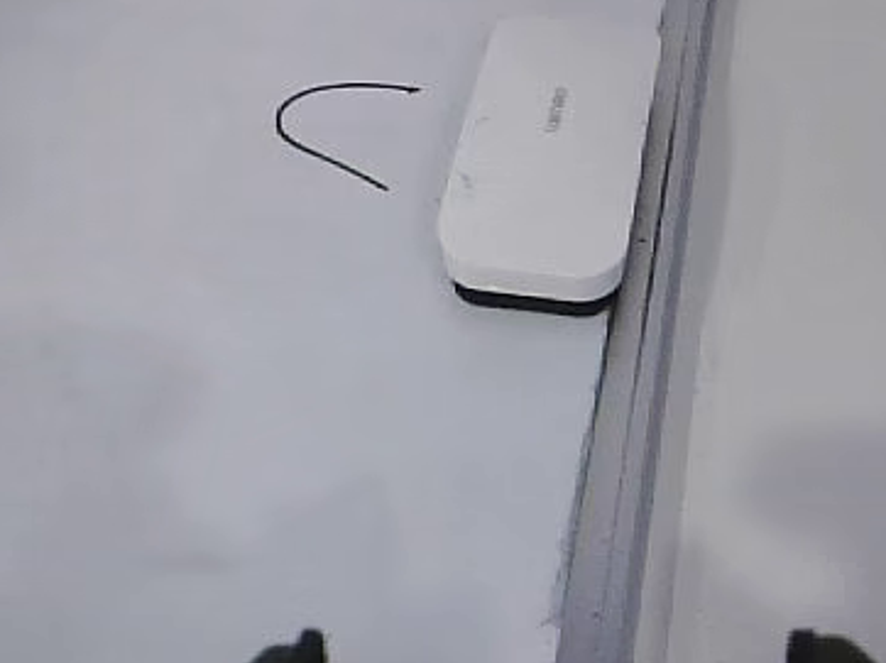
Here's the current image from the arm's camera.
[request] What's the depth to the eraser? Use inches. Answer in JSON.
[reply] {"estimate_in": 15.5}
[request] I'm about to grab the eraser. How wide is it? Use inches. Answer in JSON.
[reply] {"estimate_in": 2.4}
